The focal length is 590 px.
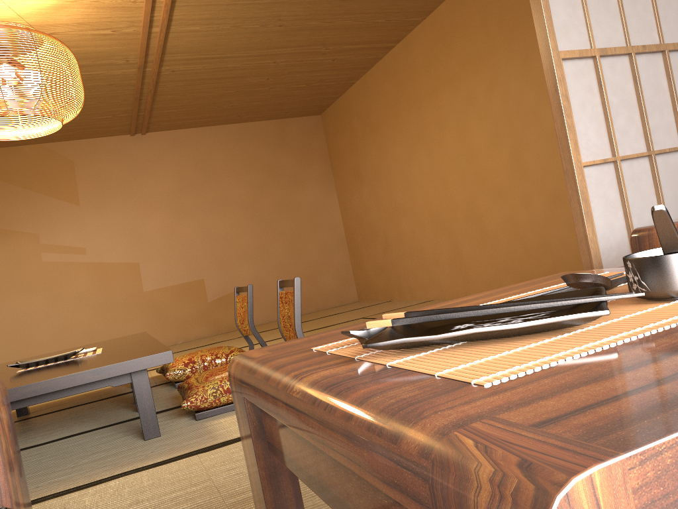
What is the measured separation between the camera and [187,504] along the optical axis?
1635 mm

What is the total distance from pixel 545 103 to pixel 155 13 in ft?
9.03

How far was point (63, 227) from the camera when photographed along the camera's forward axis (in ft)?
21.3

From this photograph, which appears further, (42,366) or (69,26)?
(69,26)

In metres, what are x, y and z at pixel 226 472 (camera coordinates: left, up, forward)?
(0.35, -0.65, 1.85)

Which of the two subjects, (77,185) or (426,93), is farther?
(77,185)

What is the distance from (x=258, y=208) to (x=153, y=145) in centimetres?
143

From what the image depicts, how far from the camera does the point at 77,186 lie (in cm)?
659

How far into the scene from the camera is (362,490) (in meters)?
0.37

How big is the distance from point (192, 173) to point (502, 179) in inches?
155

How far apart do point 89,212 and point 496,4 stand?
4.77 metres

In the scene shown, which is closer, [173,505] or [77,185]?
[173,505]

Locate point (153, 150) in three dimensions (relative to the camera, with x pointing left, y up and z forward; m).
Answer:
(2.18, 1.36, 6.91)

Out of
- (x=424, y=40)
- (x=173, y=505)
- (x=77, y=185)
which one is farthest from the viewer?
(x=77, y=185)

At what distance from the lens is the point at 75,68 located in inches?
131

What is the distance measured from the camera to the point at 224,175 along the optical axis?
23.6 feet

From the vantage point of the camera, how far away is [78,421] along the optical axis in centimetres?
322

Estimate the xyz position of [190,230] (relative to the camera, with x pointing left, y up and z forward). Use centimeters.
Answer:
(177, 42, 700)

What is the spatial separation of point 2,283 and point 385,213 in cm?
418

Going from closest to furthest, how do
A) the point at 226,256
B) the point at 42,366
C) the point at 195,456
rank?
the point at 195,456
the point at 42,366
the point at 226,256

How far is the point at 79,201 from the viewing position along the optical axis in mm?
6581

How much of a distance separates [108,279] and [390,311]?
3.28 metres

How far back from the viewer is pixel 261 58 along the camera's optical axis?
17.3 ft
